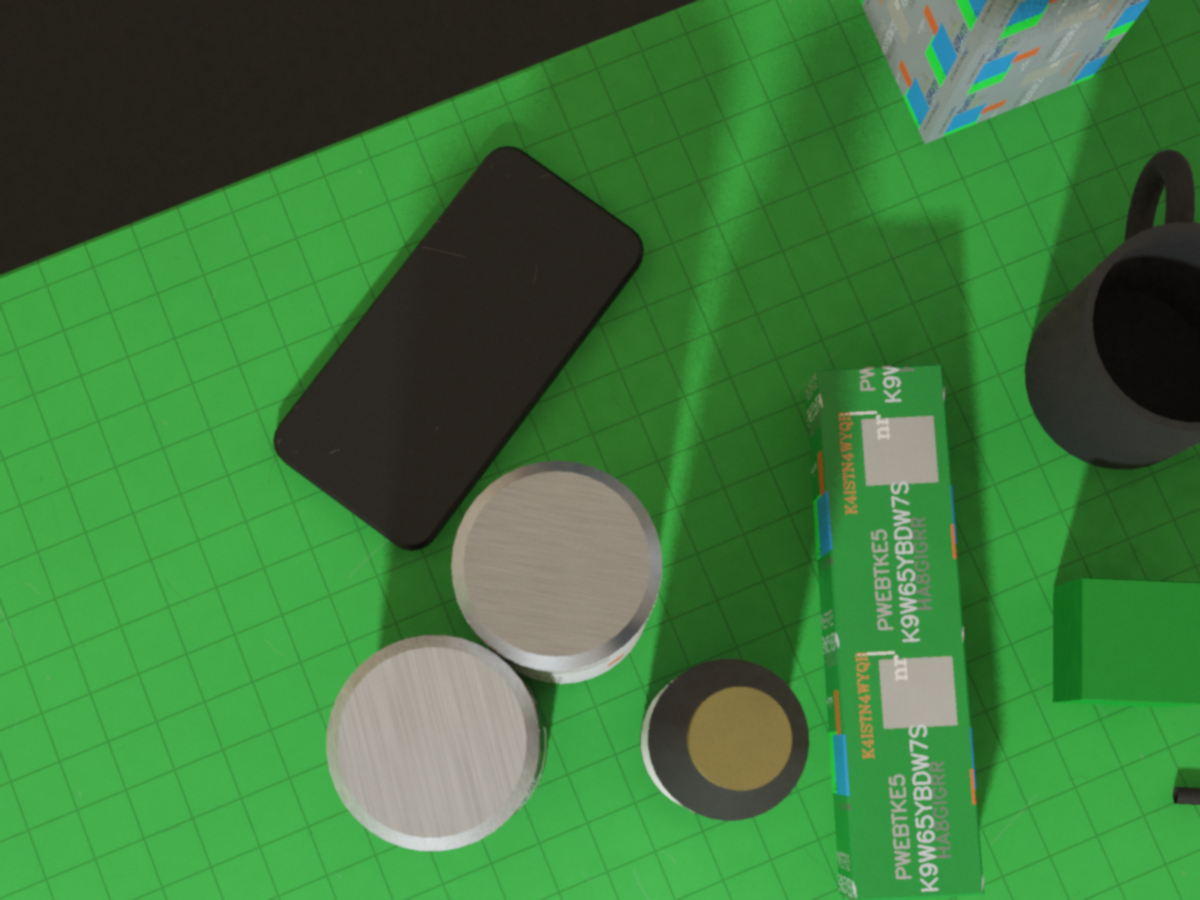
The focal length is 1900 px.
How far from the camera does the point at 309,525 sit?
71.7 centimetres

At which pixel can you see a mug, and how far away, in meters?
(1128, 337), 0.726 meters

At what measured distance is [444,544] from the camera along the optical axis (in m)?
0.716

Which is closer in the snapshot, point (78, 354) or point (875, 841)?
point (875, 841)

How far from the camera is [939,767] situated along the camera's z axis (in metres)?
0.665

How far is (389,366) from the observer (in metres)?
0.718

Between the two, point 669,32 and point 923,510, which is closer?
point 923,510

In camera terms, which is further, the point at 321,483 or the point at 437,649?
the point at 321,483

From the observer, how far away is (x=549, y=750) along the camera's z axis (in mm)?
704

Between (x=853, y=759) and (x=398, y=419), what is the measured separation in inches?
8.24

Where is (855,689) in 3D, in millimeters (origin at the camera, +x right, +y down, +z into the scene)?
(90, 84, 669)

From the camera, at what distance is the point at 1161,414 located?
2.366ft

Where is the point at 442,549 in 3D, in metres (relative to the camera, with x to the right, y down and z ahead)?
(-0.059, 0.037, 0.716)

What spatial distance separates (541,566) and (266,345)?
0.622ft

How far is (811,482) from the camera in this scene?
720mm

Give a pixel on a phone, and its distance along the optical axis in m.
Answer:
[458, 348], 0.719 m

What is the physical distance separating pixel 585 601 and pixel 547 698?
126mm

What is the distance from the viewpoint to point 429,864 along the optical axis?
69.7 cm

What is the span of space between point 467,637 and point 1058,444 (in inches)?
9.25
